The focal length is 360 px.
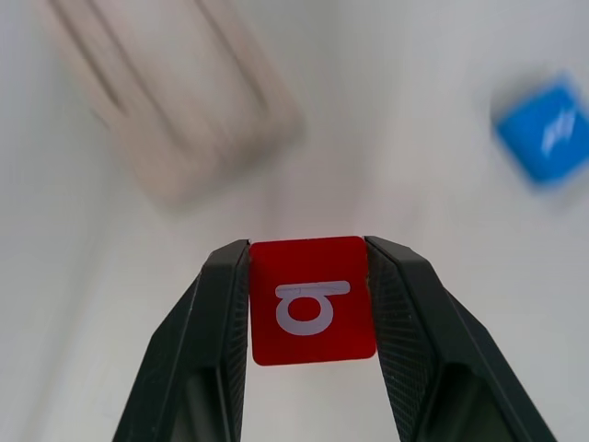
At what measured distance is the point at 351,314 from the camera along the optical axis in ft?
0.32

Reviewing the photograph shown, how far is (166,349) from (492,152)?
0.527ft

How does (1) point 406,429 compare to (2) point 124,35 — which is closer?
(1) point 406,429

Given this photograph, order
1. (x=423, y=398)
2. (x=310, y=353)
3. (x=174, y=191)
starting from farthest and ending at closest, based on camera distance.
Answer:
(x=174, y=191)
(x=310, y=353)
(x=423, y=398)

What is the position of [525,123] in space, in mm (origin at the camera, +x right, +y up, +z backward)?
(102, 42, -155)

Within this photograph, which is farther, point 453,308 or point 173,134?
point 173,134

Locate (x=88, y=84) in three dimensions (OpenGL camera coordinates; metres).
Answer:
(-0.082, 0.056, -0.147)

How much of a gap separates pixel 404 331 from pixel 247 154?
4.07 inches

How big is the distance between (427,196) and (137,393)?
13.8cm

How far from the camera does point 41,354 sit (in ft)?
0.48

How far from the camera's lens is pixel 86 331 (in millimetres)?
148

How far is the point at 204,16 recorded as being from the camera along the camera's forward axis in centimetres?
15.7

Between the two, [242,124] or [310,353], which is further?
[242,124]

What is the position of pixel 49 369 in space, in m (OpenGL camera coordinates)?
(-0.098, -0.061, -0.145)

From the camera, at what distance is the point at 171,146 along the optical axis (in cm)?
14.7

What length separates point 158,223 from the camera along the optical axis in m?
0.15

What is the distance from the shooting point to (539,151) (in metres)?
0.15

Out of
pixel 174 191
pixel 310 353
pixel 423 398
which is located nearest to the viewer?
pixel 423 398

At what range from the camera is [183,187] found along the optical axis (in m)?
0.15

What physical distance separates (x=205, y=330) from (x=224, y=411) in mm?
15

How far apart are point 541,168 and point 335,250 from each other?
0.370ft

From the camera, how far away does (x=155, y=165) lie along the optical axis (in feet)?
0.48

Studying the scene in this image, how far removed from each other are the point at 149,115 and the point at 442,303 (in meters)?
0.13
